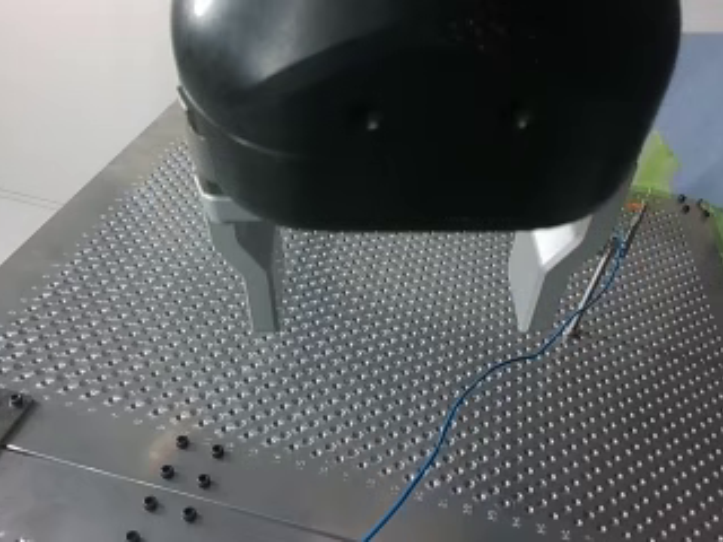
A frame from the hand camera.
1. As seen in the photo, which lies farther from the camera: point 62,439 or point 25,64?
point 25,64
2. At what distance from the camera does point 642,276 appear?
0.871 metres
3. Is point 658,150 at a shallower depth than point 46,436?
no
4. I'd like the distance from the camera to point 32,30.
1.619 metres
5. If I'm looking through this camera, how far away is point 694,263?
0.915 metres
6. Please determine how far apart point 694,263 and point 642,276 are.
0.097 metres
